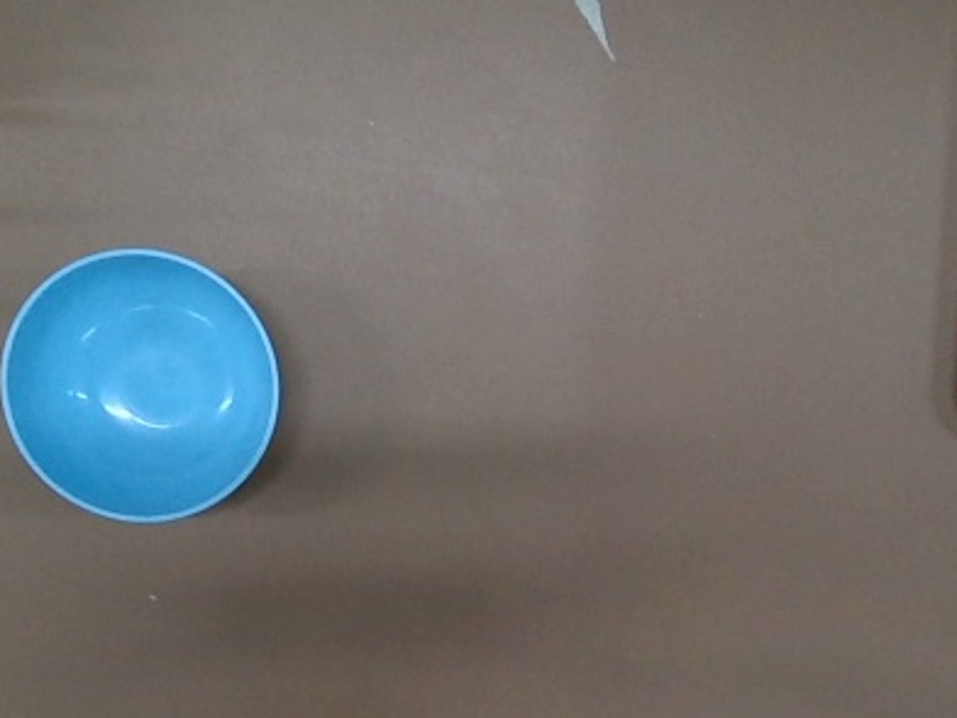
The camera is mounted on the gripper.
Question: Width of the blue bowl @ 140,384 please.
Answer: That'd be about 5.4 inches.

